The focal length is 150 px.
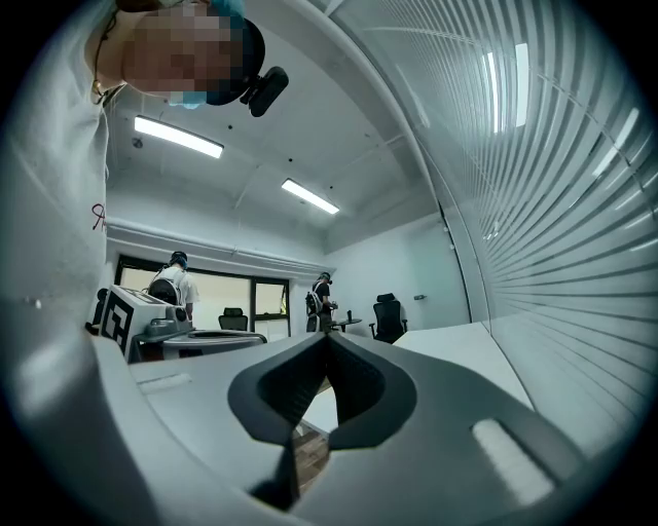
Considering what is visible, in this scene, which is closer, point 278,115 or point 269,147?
point 278,115

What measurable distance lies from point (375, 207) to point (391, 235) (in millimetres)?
954

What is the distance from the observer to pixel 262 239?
10.978 ft

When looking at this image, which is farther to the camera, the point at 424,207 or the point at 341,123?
the point at 424,207

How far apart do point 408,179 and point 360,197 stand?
1.249 m

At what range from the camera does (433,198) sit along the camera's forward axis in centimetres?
283.6

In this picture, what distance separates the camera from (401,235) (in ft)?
10.531

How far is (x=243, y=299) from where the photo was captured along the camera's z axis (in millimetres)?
3079

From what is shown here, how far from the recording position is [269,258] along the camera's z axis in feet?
9.760

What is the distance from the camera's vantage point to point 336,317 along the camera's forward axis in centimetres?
399.5

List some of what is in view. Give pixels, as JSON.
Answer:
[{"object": "dark window", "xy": [238, 292]}]

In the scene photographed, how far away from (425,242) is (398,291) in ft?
3.685

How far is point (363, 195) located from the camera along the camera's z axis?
3686 millimetres

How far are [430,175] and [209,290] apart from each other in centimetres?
415.0

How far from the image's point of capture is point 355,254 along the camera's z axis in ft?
13.114

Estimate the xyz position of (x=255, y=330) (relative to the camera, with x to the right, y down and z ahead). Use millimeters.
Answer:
(-1620, 1597, 3017)

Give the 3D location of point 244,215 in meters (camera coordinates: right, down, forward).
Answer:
(-1.884, -0.921, 3.110)
